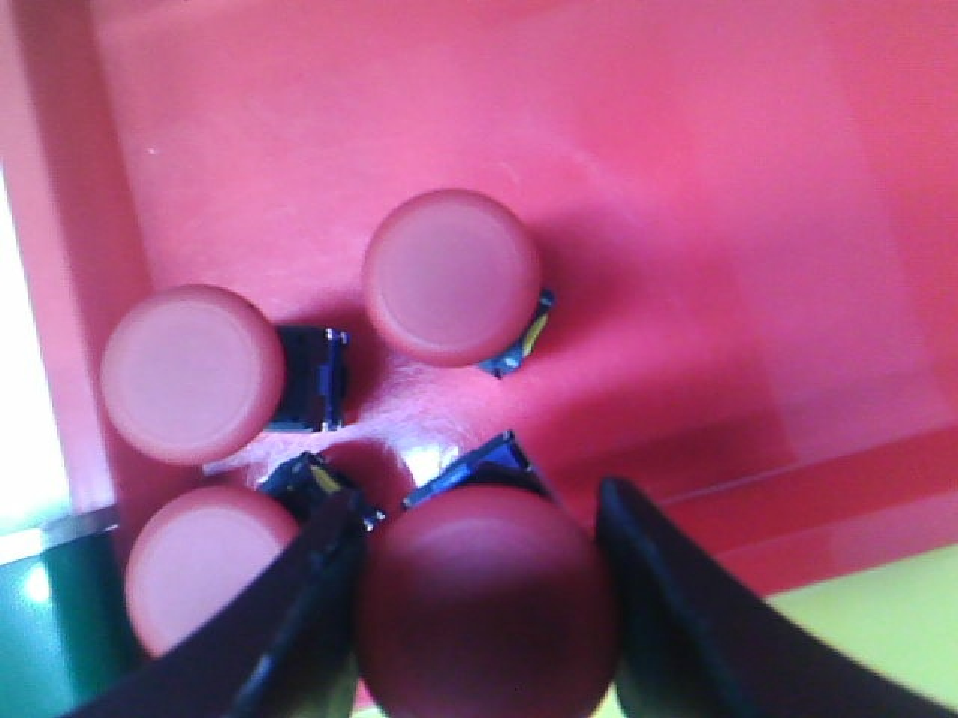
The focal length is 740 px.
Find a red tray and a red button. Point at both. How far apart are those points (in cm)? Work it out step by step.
Red tray: at (717, 193), depth ≈ 23.2 cm
Red button: at (488, 600), depth ≈ 9.4 cm
Difference across the image ≈ 10.9 cm
Depth difference = 23.2 − 9.4 = 13.8 cm
Distance = √(difference across the image² + depth difference²) = √(10.9² + 13.8²) = 17.6 cm
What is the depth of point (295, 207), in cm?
23.7
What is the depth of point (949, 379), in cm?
22.3
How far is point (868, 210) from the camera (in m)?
0.23
